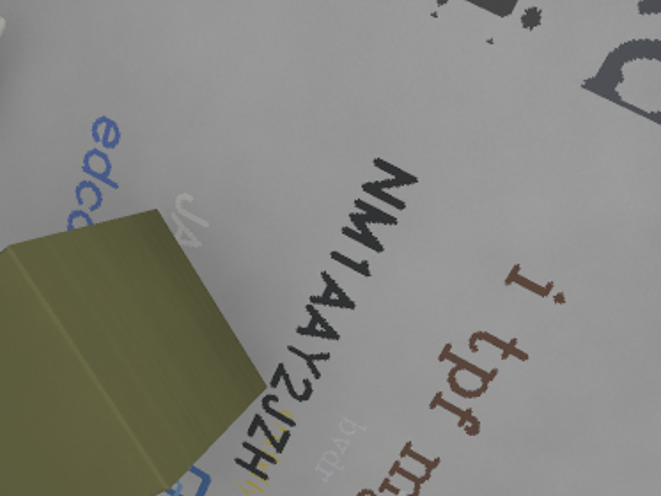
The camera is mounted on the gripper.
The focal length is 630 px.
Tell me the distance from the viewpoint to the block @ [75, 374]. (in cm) 12.8 cm, roughly.
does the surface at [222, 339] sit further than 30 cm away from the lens no
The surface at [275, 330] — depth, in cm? 17.7 cm, roughly.
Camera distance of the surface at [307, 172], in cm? 16.6 cm, roughly.
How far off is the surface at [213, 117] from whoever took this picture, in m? It's roughly 0.171 m from the lens.
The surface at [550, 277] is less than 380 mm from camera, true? yes
